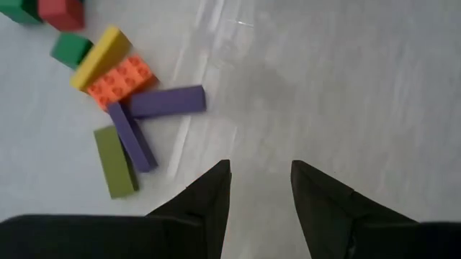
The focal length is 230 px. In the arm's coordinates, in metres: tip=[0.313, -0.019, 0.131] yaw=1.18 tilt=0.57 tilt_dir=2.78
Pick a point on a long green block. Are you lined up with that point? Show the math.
Long green block: pixel (119, 173)
Spot straight below the gripper: (245, 178)
Gap right in the image ≈ -0.127 m
Gap up in the image ≈ 0.005 m
Image right, in the arm's axes = (cos(yaw), sin(yaw)) = (cos(1.18), sin(1.18)) = (0.381, 0.925)
Image up, in the arm's axes = (-sin(yaw), cos(yaw)) = (-0.925, 0.381)
Move = gap right × image right + gap up × image up = -0.127 × (0.381, 0.925) + 0.005 × (-0.925, 0.381) = (-0.053, -0.116) m
Target = tip + move = (0.313, -0.019) + (-0.053, -0.116) = (0.260, -0.135) m
Length of the move = √((-0.053)² + (-0.116)²) = 0.128 m
Lined up (within 0.02 m)? 0.128 ≥ 0.02, so no
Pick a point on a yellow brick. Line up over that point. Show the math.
Yellow brick: pixel (109, 50)
Spot straight below the gripper: (245, 178)
Gap right in the image ≈ -0.142 m
Gap up in the image ≈ 0.132 m
Image right, in the arm's axes = (cos(yaw), sin(yaw)) = (cos(1.18), sin(1.18)) = (0.381, 0.925)
Image up, in the arm's axes = (-sin(yaw), cos(yaw)) = (-0.925, 0.381)
Move = gap right × image right + gap up × image up = -0.142 × (0.381, 0.925) + 0.132 × (-0.925, 0.381) = (-0.176, -0.081) m
Target = tip + move = (0.313, -0.019) + (-0.176, -0.081) = (0.137, -0.100) m
Length of the move = √((-0.176)² + (-0.081)²) = 0.194 m
Already lined up (within 0.02 m)? 0.194 ≥ 0.02, so no
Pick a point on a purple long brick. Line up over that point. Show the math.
Purple long brick: pixel (137, 147)
Spot straight below the gripper: (245, 178)
Gap right in the image ≈ -0.106 m
Gap up in the image ≈ 0.029 m
Image right, in the arm's axes = (cos(yaw), sin(yaw)) = (cos(1.18), sin(1.18)) = (0.381, 0.925)
Image up, in the arm's axes = (-sin(yaw), cos(yaw)) = (-0.925, 0.381)
Move = gap right × image right + gap up × image up = -0.106 × (0.381, 0.925) + 0.029 × (-0.925, 0.381) = (-0.067, -0.087) m
Target = tip + move = (0.313, -0.019) + (-0.067, -0.087) = (0.246, -0.106) m
Length of the move = √((-0.067)² + (-0.087)²) = 0.110 m
Already lined up (within 0.02 m)? 0.110 ≥ 0.02, so no
